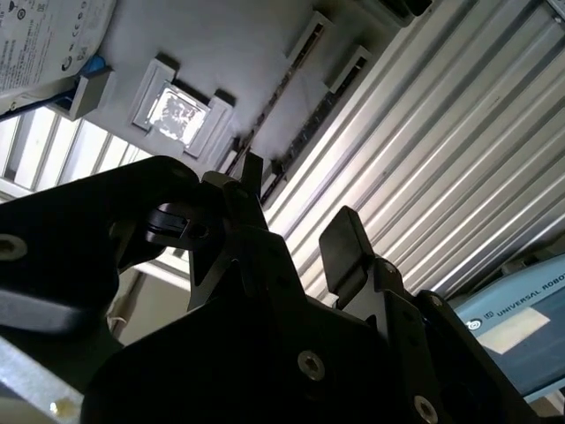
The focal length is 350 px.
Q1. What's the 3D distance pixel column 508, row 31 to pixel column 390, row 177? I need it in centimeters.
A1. 13.6 centimeters

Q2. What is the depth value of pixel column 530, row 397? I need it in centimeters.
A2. 44.4 centimeters

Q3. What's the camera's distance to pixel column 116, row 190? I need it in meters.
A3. 0.090 meters

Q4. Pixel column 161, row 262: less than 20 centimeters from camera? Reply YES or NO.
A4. NO

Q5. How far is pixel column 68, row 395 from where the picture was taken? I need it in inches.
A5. 2.3 inches

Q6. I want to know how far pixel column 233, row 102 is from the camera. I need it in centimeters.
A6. 26.6 centimeters

